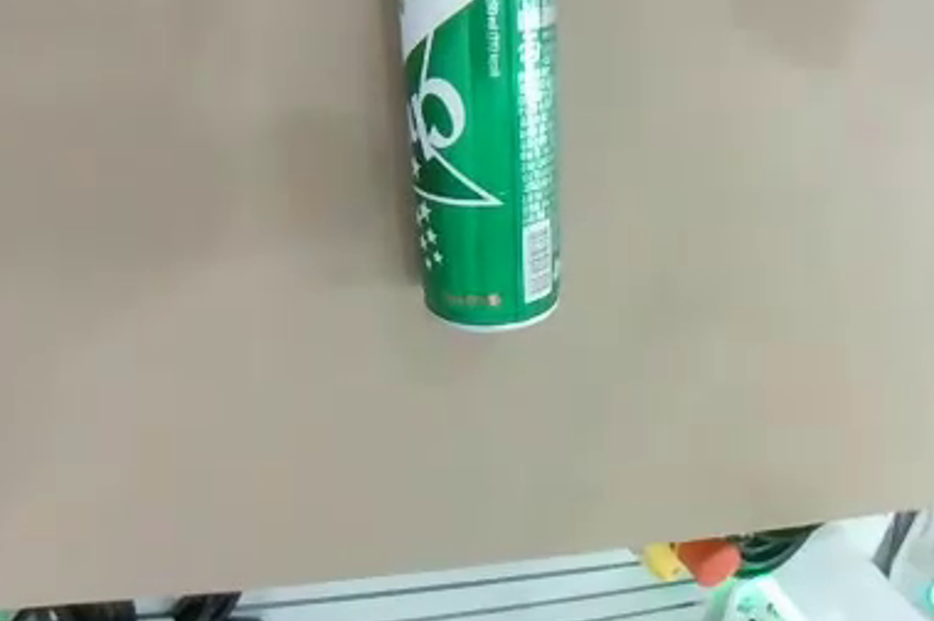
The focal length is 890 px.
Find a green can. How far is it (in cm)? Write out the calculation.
Position in the image: (481, 134)
Edge pixels: (409, 137), (557, 133)
Apparent span = sqrt((557 - 409)^2 + (137 - 133)^2) = 148 px
True span: about 5.0 cm
Depth = focal length * true span / apparent span = 890 * 5.0 / 148 = 30.1 cm
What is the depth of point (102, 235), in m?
0.294
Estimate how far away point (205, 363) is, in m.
0.339
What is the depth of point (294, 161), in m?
0.309
